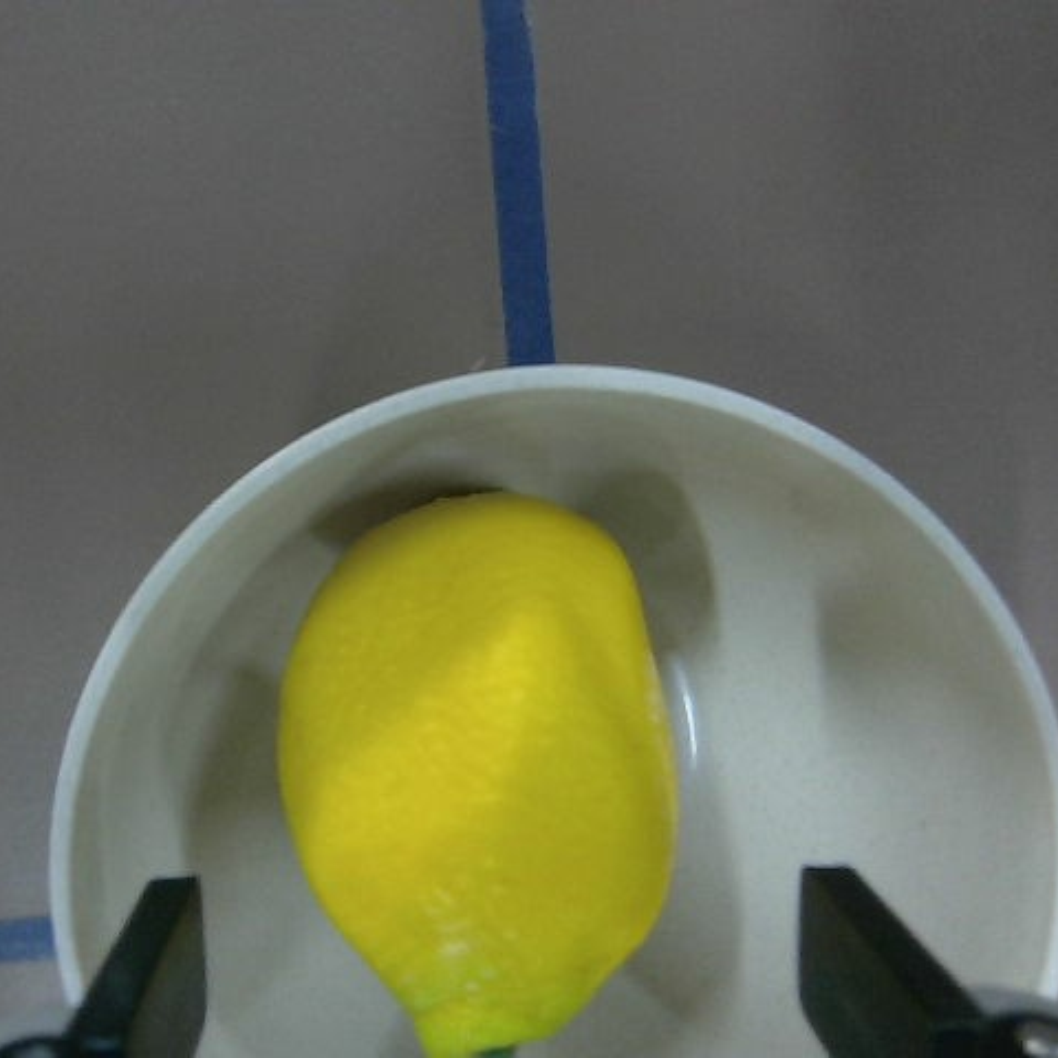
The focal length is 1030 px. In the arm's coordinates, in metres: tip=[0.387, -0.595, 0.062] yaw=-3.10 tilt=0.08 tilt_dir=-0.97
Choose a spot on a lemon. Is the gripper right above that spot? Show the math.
Lemon: at (474, 748)
Where the gripper would land: (494, 895)
Offset right in the picture ≈ -0.002 m
Offset up in the picture ≈ 0.023 m
Picture right, in the arm's axes = (cos(yaw), sin(yaw)) = (cos(-3.10), sin(-3.10)) = (-0.999, -0.042)
Picture up, in the arm's axes = (-sin(yaw), cos(yaw)) = (0.042, -0.999)
Move = offset right × picture right + offset up × picture up = -0.002 × (-0.999, -0.042) + 0.023 × (0.042, -0.999) = (0.003, -0.023) m
Goal = tip + move = (0.387, -0.595) + (0.003, -0.023) = (0.390, -0.618) m
Distance to move = √(0.003² + (-0.023)²) = 0.023 m
Lined up (within 0.02 m)? 0.023 ≥ 0.02, so no
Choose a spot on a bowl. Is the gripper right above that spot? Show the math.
Bowl: at (858, 693)
Where the gripper would land: (494, 895)
Offset right in the picture ≈ 0.072 m
Offset up in the picture ≈ 0.022 m
Picture right, in the arm's axes = (cos(yaw), sin(yaw)) = (cos(-3.10), sin(-3.10)) = (-0.999, -0.042)
Picture up, in the arm's axes = (-sin(yaw), cos(yaw)) = (0.042, -0.999)
Move = offset right × picture right + offset up × picture up = 0.072 × (-0.999, -0.042) + 0.022 × (0.042, -0.999) = (-0.071, -0.025) m
Goal = tip + move = (0.387, -0.595) + (-0.071, -0.025) = (0.316, -0.620) m
Distance to move = √((-0.071)² + (-0.025)²) = 0.075 m
Lined up (within 0.02 m)? 0.075 ≥ 0.02, so no
